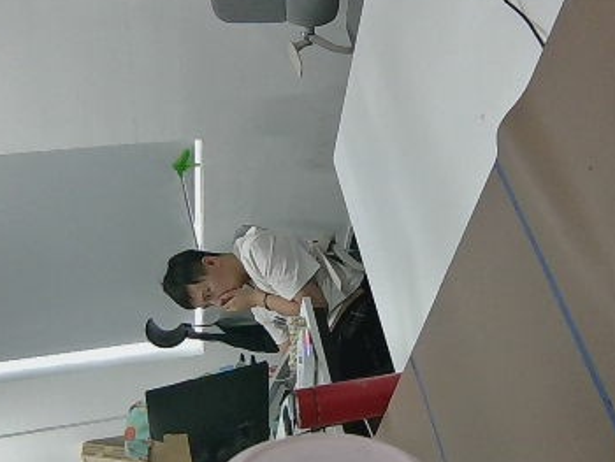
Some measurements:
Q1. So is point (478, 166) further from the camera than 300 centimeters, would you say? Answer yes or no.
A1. No

